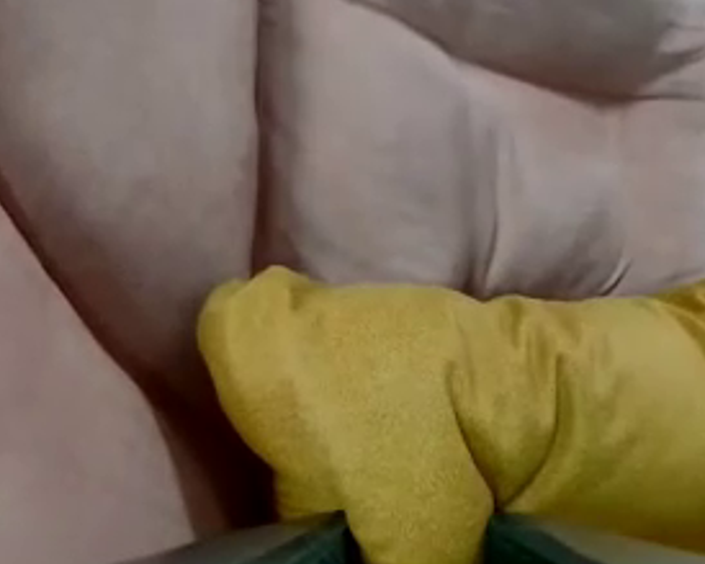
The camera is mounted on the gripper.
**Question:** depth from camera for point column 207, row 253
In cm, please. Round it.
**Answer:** 13

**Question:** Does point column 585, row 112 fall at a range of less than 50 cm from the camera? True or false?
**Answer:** true

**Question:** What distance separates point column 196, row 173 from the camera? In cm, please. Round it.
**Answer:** 13

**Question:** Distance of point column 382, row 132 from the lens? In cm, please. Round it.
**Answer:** 17

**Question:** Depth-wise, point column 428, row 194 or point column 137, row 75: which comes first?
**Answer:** point column 137, row 75

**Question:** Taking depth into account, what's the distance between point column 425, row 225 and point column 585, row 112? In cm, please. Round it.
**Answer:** 14

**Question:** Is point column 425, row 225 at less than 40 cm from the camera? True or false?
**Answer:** true

